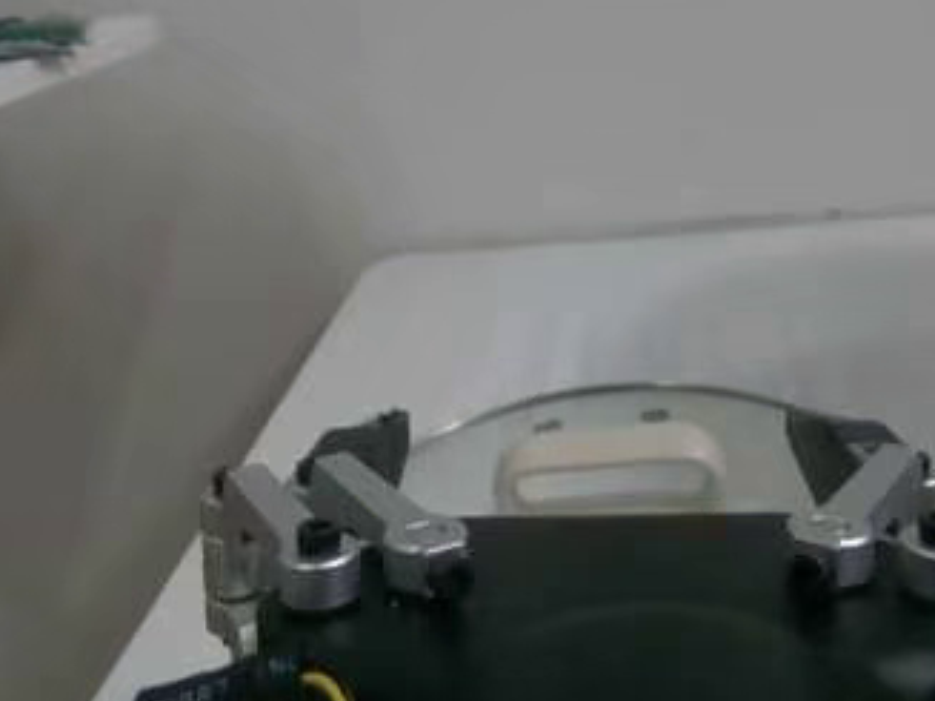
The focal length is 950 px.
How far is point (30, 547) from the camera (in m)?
0.87
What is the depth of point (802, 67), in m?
0.66
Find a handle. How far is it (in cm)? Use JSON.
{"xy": [641, 464], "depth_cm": 34.6}
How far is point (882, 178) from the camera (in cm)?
68.3
